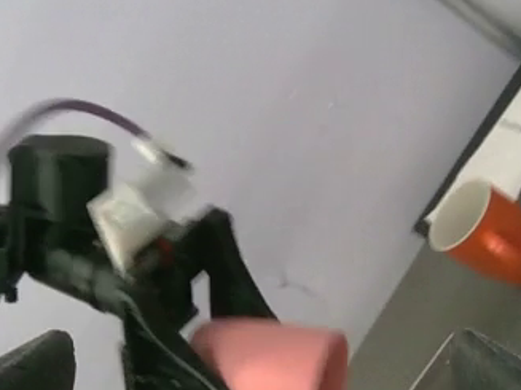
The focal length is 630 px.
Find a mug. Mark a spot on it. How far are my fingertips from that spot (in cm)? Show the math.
Where the fingertips would meet: pixel (261, 341), depth: about 14.9 cm
Mug: pixel (480, 228), depth: about 57.7 cm
Forward = object depth - fingertip depth = 57.7 - 14.9 = 42.8 cm
Right of the fingertips: about 19.2 cm
Down from the fingertips: about -4.6 cm
Distance = sqrt(forward^2 + right^2 + down^2) = sqrt(42.8^2 + 19.2^2 + (-4.6)^2) = 47.1 cm
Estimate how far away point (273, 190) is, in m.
0.90
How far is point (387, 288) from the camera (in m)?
0.96
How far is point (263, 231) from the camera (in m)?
0.91
